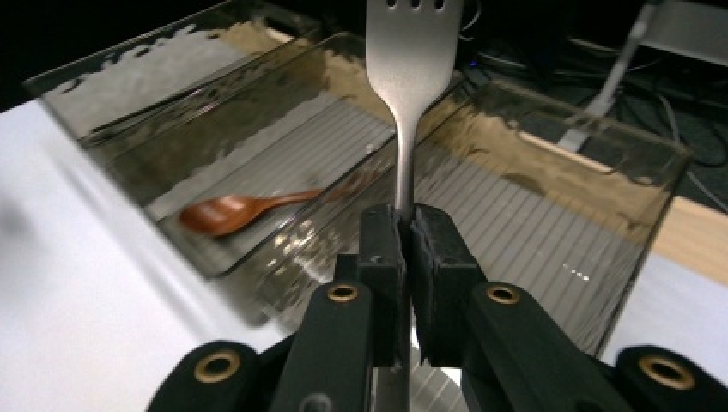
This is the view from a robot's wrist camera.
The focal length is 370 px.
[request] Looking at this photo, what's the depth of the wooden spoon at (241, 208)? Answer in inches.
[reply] The depth is 12 in.
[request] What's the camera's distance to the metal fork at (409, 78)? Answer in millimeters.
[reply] It's roughly 87 mm from the lens.
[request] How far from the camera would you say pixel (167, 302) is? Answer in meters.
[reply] The depth is 0.28 m.
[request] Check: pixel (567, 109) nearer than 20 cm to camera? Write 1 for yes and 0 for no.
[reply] 0
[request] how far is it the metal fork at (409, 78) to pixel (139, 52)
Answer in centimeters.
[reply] Best guess: 45 cm.
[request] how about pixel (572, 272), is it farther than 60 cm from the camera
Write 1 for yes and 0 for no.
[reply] 0
